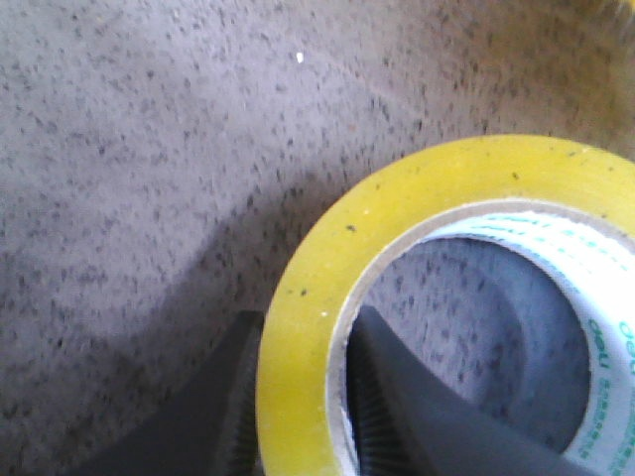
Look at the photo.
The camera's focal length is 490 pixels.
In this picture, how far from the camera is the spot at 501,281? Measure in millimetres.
roughly 154 mm
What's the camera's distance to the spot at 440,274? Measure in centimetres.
roughly 15 cm
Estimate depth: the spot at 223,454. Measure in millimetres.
roughly 64 mm
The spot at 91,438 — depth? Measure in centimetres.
roughly 15 cm
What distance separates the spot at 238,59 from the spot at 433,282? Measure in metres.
roughly 0.10 m
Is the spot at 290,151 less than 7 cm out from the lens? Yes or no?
no
